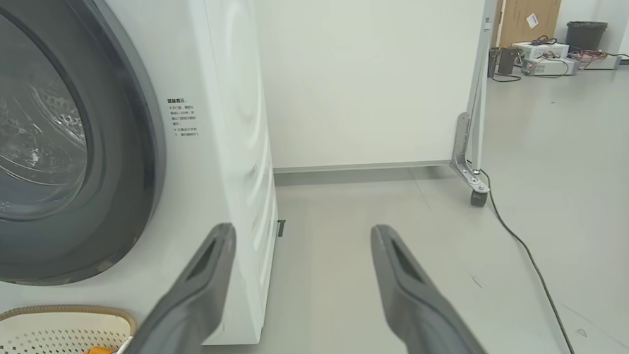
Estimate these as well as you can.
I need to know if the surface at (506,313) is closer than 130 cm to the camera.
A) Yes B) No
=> A
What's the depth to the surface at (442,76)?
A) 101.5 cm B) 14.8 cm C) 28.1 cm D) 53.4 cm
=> A
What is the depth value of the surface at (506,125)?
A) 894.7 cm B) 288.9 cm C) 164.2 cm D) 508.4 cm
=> C
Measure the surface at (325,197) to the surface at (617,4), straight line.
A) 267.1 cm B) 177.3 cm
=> A
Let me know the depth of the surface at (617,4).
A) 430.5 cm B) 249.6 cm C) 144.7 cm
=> B
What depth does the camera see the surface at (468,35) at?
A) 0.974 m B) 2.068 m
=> A
